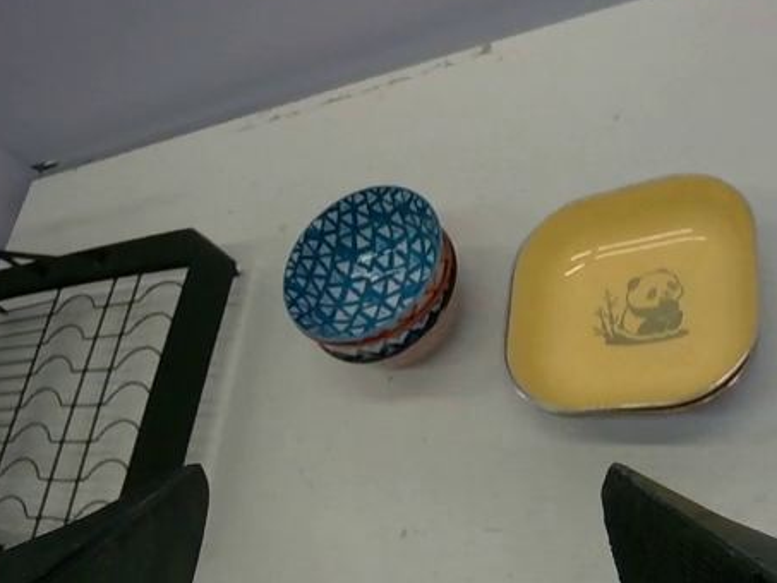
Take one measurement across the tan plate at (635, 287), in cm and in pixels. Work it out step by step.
Real span ≈ 14.1 cm
Edges: (512, 299), (757, 288)
Span in the image = sqrt((757 - 512)^2 + (299 - 288)^2) = 245 px
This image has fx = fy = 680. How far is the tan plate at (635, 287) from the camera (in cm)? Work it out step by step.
Depth = focal length * real span / span in the image = 680 * 14.1 / 245 = 39.1 cm
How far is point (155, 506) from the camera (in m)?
0.12
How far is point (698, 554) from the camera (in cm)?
9.9
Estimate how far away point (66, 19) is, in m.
0.68
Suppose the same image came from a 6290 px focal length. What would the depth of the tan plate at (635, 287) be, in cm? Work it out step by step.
Depth = focal length * real span / span in the image = 6290 * 14.1 / 245 = 362.0 cm
